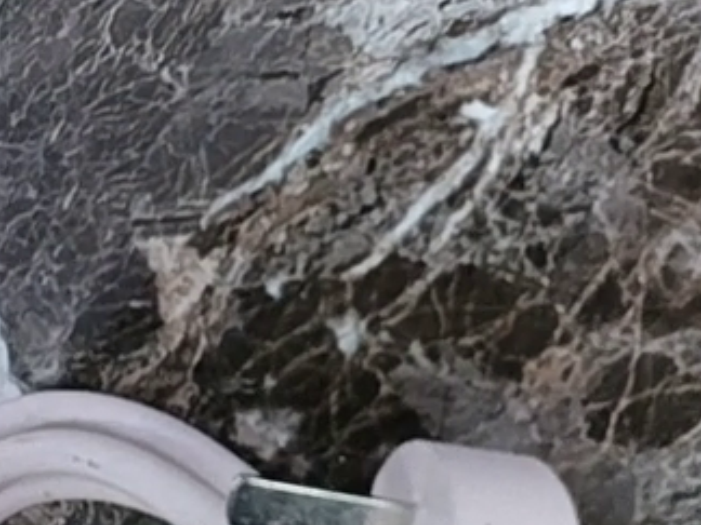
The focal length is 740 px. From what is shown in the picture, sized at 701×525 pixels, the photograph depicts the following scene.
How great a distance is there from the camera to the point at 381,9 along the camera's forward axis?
11.8 cm

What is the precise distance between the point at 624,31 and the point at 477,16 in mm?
24

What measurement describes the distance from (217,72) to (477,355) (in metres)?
0.06

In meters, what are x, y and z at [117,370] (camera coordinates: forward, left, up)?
(0.118, 0.039, -0.018)

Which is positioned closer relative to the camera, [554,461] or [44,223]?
[554,461]

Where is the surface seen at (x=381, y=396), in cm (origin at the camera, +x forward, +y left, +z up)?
(11.0, -0.5, -2.0)

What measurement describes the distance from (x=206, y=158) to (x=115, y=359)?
36 millimetres

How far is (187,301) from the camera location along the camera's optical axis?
11.8 cm

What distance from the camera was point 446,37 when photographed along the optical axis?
4.55 inches

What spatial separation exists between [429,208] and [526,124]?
20 mm

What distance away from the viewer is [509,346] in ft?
0.35

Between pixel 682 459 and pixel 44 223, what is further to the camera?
pixel 44 223

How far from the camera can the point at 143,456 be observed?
10.6 centimetres

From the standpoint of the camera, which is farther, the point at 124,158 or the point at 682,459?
the point at 124,158

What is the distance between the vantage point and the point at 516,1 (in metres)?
0.11

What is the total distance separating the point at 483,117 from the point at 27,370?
8.8 centimetres

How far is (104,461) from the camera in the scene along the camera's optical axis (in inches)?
4.16

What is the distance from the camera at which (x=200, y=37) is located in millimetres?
124

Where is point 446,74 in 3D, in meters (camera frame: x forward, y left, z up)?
(0.115, -0.015, 0.030)

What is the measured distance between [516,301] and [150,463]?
6.0 cm

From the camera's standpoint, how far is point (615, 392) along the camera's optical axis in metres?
0.10
